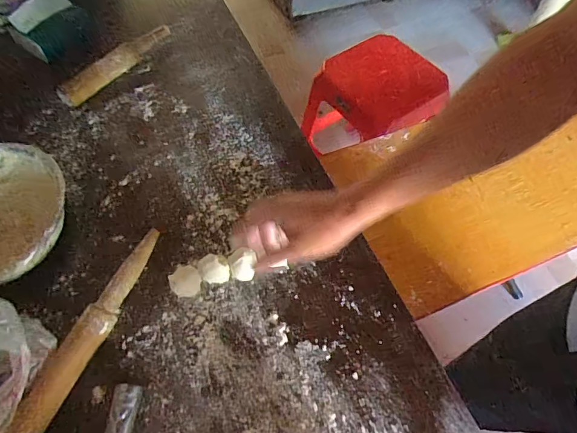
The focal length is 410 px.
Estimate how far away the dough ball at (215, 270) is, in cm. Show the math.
Opposite edges: (197, 268), (229, 268)
Actual size ≈ 4.4 cm
Size in pixels = 229 − 197 = 32 px
Depth = focal length × actual size ÷ size in pixels = 410 × 4.4 ÷ 32 = 56.4 cm
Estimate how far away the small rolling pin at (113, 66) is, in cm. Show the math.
Opposite edges: (61, 101), (168, 26)
Actual size ≈ 24.2 cm
Size in pixels = √((168 − 61)² + (101 − 26)²) = 131 px
Depth = focal length × actual size ÷ size in pixels = 410 × 24.2 ÷ 131 = 75.7 cm
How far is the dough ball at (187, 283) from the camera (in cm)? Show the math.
Opposite edges: (168, 281), (202, 281)
Actual size ≈ 4.5 cm
Size in pixels = 202 − 168 = 34 px
Depth = focal length × actual size ÷ size in pixels = 410 × 4.5 ÷ 34 = 54.3 cm
